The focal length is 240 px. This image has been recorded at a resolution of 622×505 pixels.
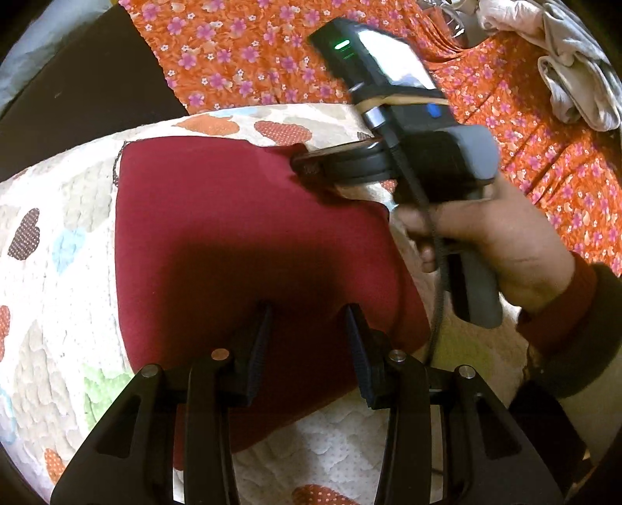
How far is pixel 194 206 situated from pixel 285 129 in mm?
244

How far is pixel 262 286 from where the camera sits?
0.156m

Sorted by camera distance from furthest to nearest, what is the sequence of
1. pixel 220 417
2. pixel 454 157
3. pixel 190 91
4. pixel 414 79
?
pixel 190 91, pixel 414 79, pixel 454 157, pixel 220 417

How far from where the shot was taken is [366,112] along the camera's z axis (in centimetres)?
10.1

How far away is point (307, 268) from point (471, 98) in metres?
0.586

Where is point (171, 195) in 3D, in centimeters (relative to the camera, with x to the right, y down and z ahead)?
(-10.7, -4.7, 16.3)

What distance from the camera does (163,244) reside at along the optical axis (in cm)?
14.5

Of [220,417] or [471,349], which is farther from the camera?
[471,349]

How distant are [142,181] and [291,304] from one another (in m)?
0.160

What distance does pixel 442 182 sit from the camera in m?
0.092

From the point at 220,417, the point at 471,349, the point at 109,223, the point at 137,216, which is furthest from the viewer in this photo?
the point at 471,349

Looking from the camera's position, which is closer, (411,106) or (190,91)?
(411,106)

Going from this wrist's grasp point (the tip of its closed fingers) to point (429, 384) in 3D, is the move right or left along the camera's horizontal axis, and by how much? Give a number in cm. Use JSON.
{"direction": "right", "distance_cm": 4.2}

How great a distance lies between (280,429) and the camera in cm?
12.1

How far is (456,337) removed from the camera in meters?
0.203

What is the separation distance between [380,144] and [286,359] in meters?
0.132

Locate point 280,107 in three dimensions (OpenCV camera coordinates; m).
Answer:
(-0.054, -0.286, 0.398)

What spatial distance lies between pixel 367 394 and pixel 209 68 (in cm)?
47.9

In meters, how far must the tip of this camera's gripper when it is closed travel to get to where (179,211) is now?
0.120

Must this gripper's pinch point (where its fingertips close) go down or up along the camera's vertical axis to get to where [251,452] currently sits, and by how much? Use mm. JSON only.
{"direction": "down", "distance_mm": 85}

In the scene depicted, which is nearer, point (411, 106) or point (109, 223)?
point (411, 106)

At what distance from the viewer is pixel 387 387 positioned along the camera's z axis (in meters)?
0.066

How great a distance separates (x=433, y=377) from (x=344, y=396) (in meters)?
0.094

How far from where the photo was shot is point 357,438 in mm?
125

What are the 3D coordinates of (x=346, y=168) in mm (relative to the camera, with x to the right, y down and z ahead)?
(20, -45, 118)

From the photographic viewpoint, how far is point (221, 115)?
1.114 ft

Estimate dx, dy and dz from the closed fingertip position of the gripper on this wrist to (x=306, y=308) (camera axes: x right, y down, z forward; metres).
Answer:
(-0.001, 0.000, 0.027)
